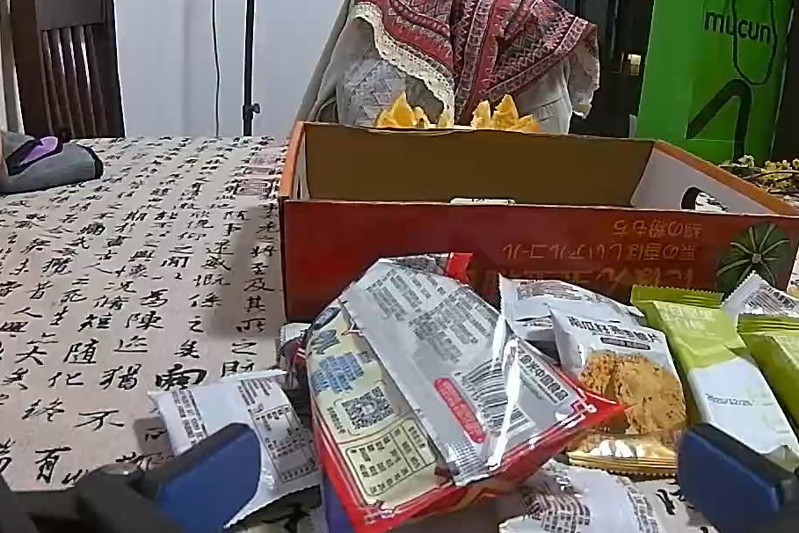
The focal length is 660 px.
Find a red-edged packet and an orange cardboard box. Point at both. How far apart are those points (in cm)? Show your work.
Red-edged packet: at (434, 410), depth ≈ 20.4 cm
Orange cardboard box: at (346, 208), depth ≈ 32.7 cm
Difference across the image ≈ 9.1 cm
Depth difference = 32.7 - 20.4 = 12.3 cm
Straight-line distance = sqrt(difference across the image^2 + depth difference^2) = sqrt(9.1^2 + 12.3^2) = 15.3 cm
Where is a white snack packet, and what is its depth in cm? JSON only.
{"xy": [249, 397], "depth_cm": 24.0}
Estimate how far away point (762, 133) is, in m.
0.805
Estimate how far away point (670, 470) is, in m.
0.254
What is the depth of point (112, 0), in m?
1.073
